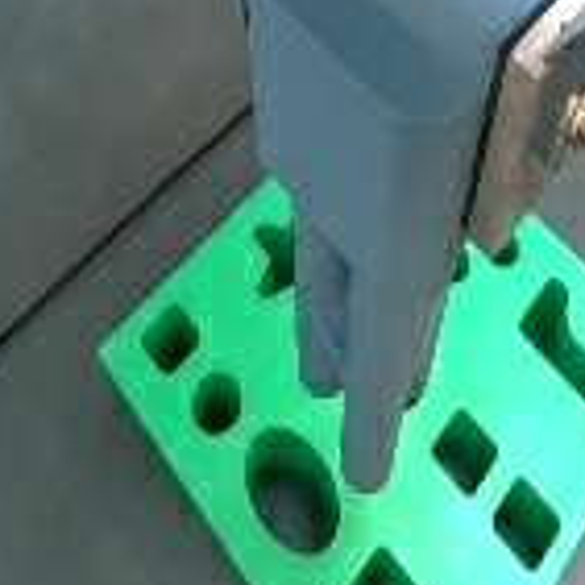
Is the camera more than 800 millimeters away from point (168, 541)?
no
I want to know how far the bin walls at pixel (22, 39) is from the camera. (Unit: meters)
0.354 meters
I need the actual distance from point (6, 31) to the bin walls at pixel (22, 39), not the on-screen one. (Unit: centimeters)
0.9 centimeters
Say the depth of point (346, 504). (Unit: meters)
0.321 meters
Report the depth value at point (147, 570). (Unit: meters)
0.360 meters
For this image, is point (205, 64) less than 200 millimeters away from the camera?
no
